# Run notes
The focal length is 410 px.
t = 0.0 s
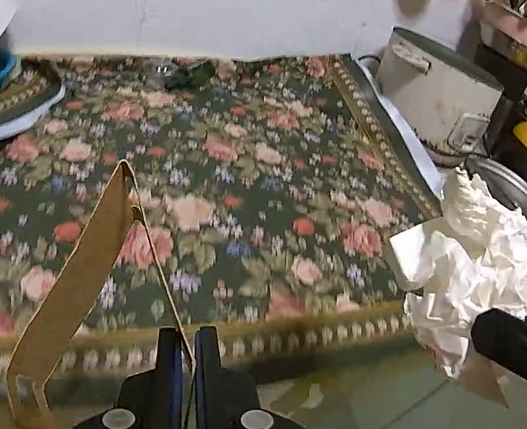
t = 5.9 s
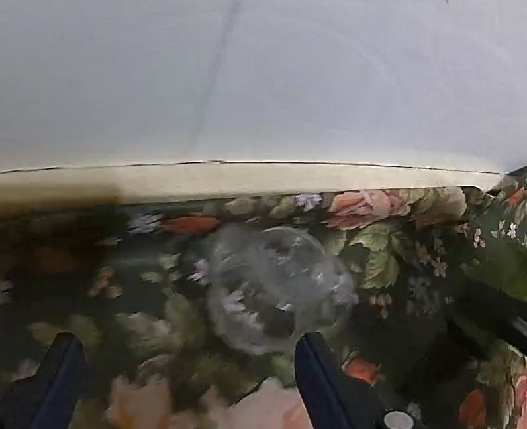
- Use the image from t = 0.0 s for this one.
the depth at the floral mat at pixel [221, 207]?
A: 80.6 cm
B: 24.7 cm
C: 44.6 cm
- C
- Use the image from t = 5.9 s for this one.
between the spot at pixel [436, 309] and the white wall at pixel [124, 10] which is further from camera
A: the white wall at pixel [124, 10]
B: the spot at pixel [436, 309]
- B
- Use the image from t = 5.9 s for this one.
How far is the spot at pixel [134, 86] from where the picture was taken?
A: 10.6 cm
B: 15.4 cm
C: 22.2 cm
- A
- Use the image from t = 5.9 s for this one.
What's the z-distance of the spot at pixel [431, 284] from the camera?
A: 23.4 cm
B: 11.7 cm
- A
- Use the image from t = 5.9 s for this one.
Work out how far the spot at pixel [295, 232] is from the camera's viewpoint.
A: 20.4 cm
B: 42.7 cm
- A
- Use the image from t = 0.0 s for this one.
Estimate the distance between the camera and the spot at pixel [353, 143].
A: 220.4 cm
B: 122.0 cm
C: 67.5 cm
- C
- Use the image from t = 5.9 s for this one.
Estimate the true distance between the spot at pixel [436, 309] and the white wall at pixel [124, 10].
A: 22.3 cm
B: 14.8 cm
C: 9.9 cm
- A
